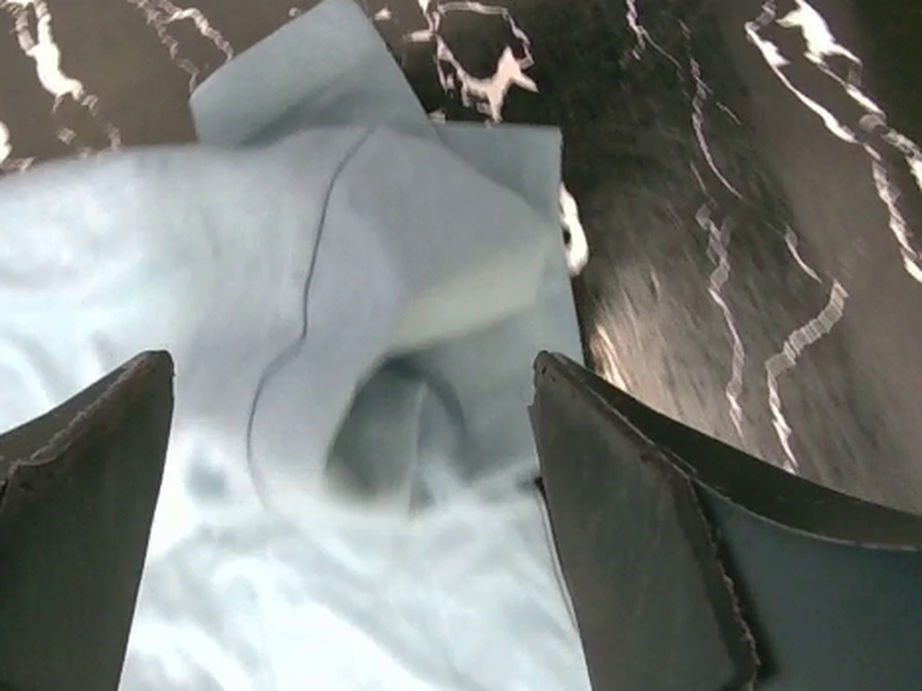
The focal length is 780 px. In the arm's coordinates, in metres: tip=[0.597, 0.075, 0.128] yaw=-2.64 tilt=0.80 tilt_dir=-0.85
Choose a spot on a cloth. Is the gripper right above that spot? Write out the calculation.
Cloth: pixel (343, 264)
Where the gripper would land: (405, 319)
Gap right in the picture ≈ -0.020 m
Gap up in the picture ≈ 0.014 m
Picture right, in the arm's axes = (cos(yaw), sin(yaw)) = (cos(-2.64), sin(-2.64)) = (-0.877, -0.481)
Picture up, in the arm's axes = (-sin(yaw), cos(yaw)) = (0.481, -0.877)
Move = gap right · picture right + gap up · picture up = -0.020 · (-0.877, -0.481) + 0.014 · (0.481, -0.877) = (0.024, -0.003) m
New position = tip + move = (0.597, 0.075) + (0.024, -0.003) = (0.621, 0.072) m
Distance to move = √(0.024² + (-0.003)²) = 0.024 m
Lined up (within 0.02 m)? 0.024 ≥ 0.02, so no
